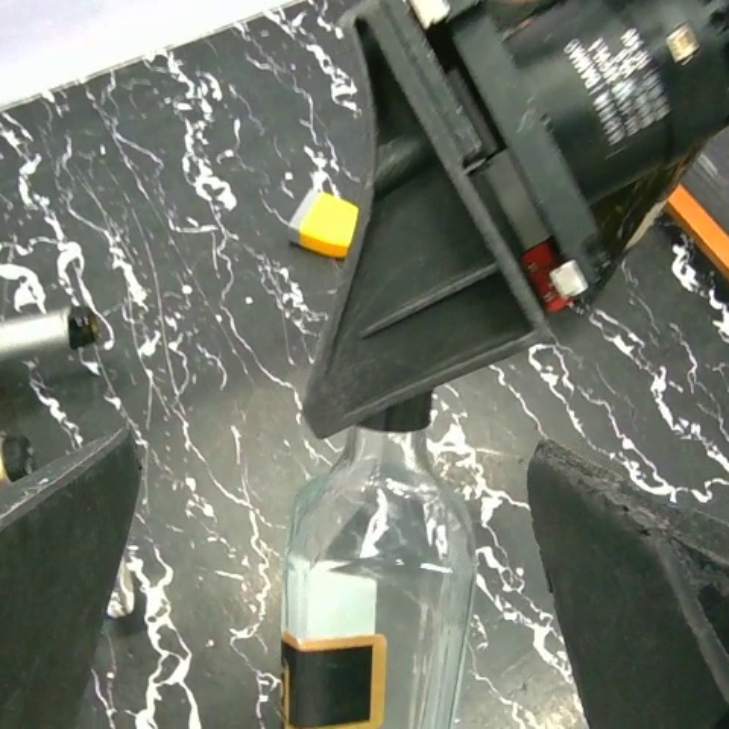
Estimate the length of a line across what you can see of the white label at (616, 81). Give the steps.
Real size: about 1.8 cm
Endpoints: (590, 94), (653, 64)
Apparent size = sqrt((653 - 590)^2 + (94 - 64)^2) = 70 px
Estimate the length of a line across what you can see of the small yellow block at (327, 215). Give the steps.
Real size: about 4.8 cm
Endpoints: (313, 251), (335, 196)
Apparent size = sqrt((335 - 313)^2 + (251 - 196)^2) = 59 px
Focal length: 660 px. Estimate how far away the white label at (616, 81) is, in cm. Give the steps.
Distance = focal length * real size / apparent size = 660 * 1.8 / 70 = 17.0 cm
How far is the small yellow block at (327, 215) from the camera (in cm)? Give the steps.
Distance = focal length * real size / apparent size = 660 * 4.8 / 59 = 53.7 cm
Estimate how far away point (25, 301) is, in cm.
49.9
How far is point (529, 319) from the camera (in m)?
0.181
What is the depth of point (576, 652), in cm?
12.0
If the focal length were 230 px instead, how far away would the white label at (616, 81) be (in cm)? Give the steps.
Distance = focal length * real size / apparent size = 230 * 1.8 / 70 = 5.9 cm
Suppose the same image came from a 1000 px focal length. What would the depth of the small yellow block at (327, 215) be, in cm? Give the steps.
Distance = focal length * real size / apparent size = 1000 * 4.8 / 59 = 81.4 cm
